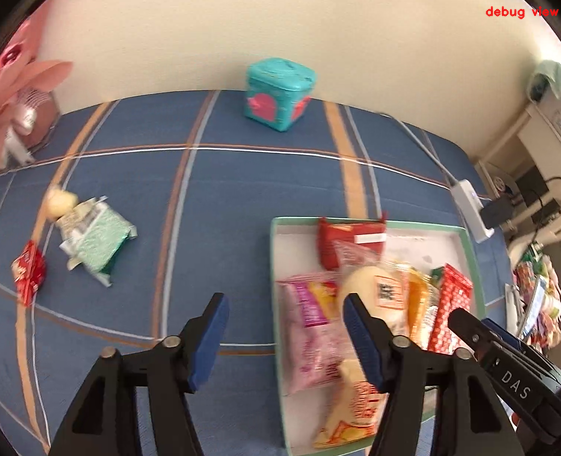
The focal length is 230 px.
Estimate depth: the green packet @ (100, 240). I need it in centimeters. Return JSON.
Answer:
{"answer_cm": 17}
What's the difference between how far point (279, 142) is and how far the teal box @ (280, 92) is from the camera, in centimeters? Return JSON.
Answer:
{"answer_cm": 5}
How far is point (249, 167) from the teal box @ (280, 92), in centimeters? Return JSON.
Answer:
{"answer_cm": 10}
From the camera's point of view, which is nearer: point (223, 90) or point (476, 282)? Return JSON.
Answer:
{"answer": "point (476, 282)"}
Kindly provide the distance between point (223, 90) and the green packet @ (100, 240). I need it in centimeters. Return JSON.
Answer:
{"answer_cm": 31}
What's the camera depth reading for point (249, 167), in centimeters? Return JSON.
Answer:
{"answer_cm": 26}
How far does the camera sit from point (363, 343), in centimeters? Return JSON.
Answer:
{"answer_cm": 8}
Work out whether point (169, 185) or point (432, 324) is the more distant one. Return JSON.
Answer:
{"answer": "point (169, 185)"}
